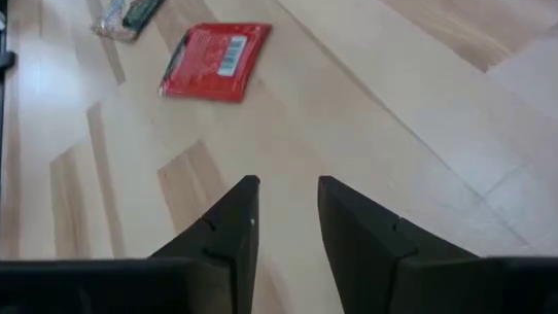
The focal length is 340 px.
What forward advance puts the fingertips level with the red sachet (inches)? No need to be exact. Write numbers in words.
six inches
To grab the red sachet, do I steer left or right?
left
